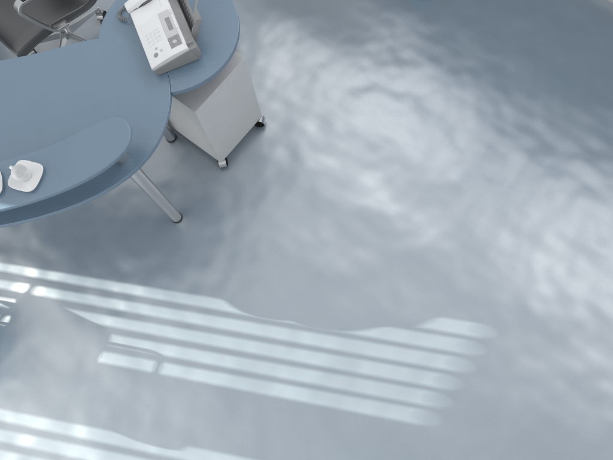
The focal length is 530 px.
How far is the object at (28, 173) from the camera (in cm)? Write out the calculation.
Opposite edges: (9, 167), (43, 167)
Real span ≈ 12.9 cm
Apparent span = 43 - 9 = 34 px
Distance from the camera = focal length * real span / apparent span = 530 * 12.9 / 34 = 201.1 cm
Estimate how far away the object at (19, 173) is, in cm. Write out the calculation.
Opposite edges: (10, 173), (30, 173)
Real span ≈ 7.4 cm
Apparent span = 30 - 10 = 20 px
Distance from the camera = focal length * real span / apparent span = 530 * 7.4 / 20 = 196.1 cm
